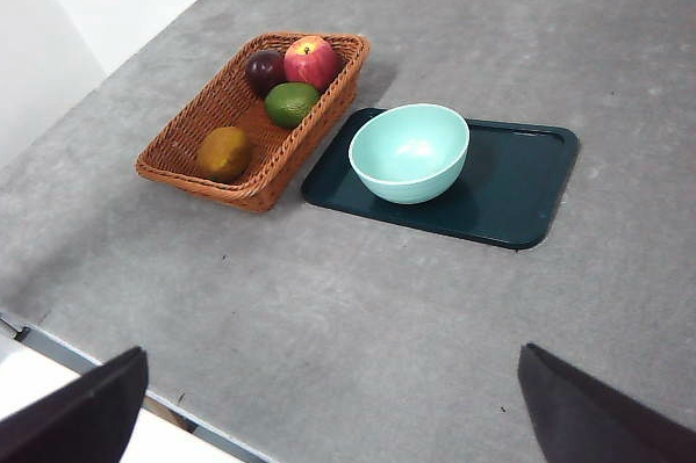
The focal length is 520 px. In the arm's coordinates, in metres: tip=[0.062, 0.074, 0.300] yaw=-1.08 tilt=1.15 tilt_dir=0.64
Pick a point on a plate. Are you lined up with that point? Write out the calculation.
Plate: at (511, 186)
Going straight down, the gripper lands: below the image
Gap right in the image ≈ 0.096 m
Gap up in the image ≈ 0.337 m
Image right, in the arm's axes = (cos(yaw), sin(yaw)) = (cos(-1.08), sin(-1.08)) = (0.471, -0.882)
Image up, in the arm's axes = (-sin(yaw), cos(yaw)) = (0.882, 0.471)
Move = gap right × image right + gap up × image up = 0.096 × (0.471, -0.882) + 0.337 × (0.882, 0.471) = (0.342, 0.074) m
New position = tip + move = (0.062, 0.074) + (0.342, 0.074) = (0.404, 0.148) m
Distance to move = √(0.342² + 0.074²) = 0.350 m
Lined up (within 0.02 m)? 0.350 ≥ 0.02, so no
